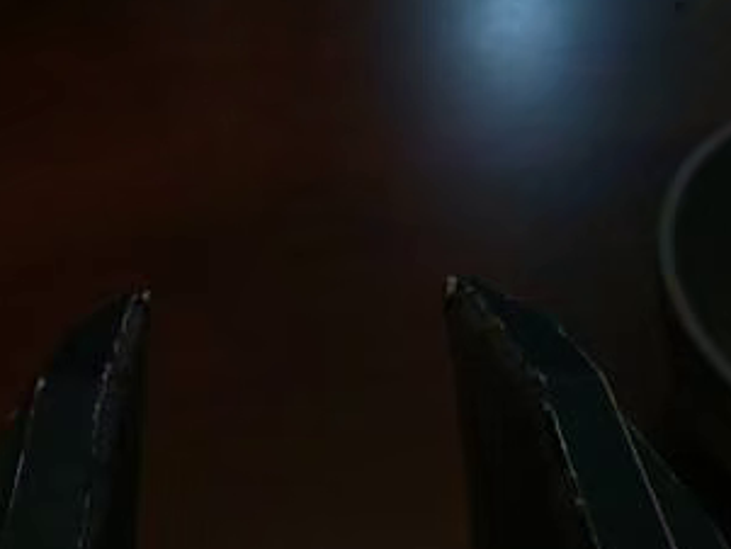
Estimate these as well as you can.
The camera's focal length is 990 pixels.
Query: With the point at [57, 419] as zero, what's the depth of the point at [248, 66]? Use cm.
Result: By about 29.6 cm.
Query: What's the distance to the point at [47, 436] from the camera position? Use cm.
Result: It's roughly 7.8 cm from the lens.
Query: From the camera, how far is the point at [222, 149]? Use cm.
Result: The point at [222, 149] sits about 34.4 cm away.
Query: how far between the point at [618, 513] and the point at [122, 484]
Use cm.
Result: I get 4.0 cm.
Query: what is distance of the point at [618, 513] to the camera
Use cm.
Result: I'd estimate 7.7 cm.
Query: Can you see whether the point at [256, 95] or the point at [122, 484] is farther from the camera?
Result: It would be the point at [256, 95].
